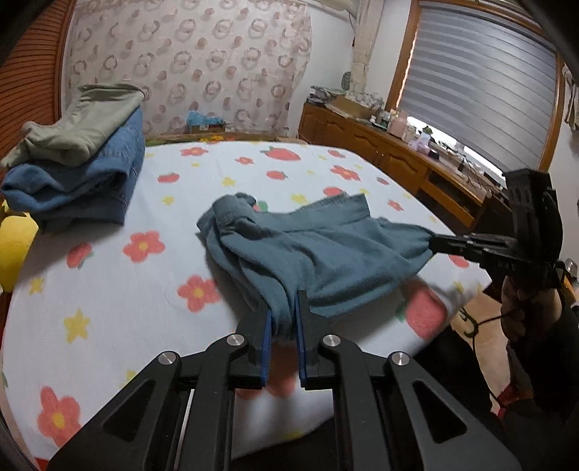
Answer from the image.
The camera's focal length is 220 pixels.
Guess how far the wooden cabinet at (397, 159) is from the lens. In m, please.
1.31
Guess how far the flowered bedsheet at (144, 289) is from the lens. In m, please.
0.15
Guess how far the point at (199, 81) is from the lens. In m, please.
1.44
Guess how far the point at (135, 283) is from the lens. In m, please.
0.15
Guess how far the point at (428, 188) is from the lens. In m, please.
1.16
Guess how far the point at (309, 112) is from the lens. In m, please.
1.95
